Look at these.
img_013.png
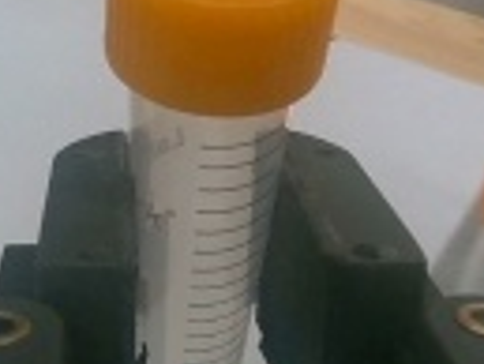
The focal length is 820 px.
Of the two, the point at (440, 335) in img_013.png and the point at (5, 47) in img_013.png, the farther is the point at (5, 47) in img_013.png.
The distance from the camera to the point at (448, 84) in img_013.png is 0.393 meters.
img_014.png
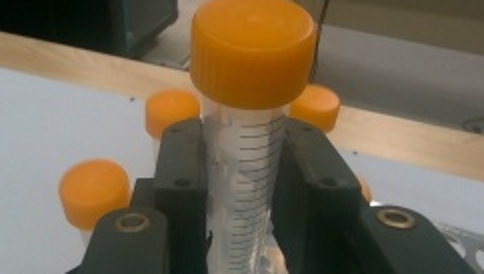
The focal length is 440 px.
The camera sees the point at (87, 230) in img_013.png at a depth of 0.081 meters.
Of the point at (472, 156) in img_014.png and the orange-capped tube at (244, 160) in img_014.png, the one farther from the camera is the point at (472, 156) in img_014.png.
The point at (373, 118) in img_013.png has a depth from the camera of 0.369 meters.
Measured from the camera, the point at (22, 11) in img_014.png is 1.337 meters away.
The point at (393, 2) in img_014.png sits 1.374 meters from the camera.
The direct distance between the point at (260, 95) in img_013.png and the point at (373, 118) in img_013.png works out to 0.305 meters.
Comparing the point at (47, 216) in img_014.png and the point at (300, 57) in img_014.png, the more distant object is the point at (47, 216) in img_014.png.
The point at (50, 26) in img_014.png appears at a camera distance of 1.379 meters.
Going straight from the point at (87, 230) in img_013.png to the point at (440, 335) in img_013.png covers 0.035 meters.
